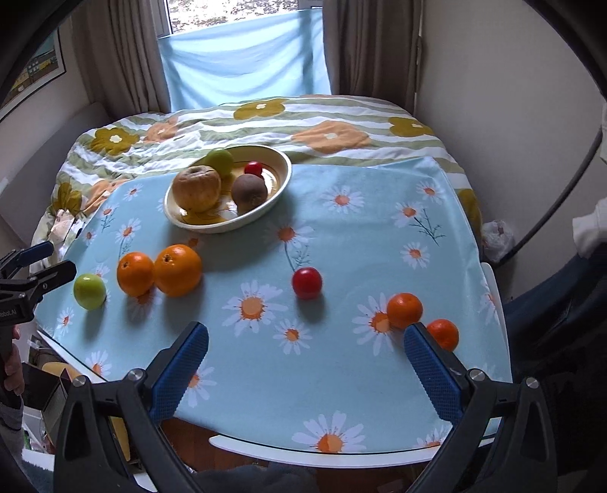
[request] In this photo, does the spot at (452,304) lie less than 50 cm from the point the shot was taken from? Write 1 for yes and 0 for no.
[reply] 1
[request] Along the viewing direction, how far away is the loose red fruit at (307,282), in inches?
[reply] 8.8
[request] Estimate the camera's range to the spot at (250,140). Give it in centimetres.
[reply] 79.2
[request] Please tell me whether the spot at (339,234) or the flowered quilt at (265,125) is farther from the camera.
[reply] flowered quilt at (265,125)
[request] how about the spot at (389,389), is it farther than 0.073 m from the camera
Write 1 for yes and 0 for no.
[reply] 1
